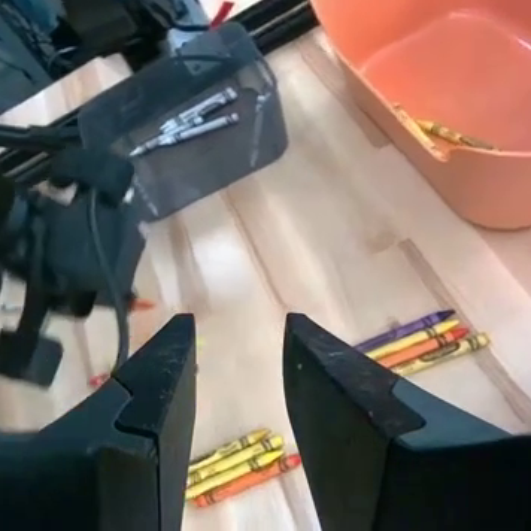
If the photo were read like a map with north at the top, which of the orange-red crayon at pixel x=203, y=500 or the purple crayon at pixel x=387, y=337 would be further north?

The purple crayon.

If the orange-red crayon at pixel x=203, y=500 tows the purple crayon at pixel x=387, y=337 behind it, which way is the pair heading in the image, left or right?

Left.

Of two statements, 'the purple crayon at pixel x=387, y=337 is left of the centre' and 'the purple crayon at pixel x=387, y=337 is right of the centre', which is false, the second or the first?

The first.

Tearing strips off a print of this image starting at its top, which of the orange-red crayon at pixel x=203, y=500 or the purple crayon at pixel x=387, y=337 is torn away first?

The purple crayon.

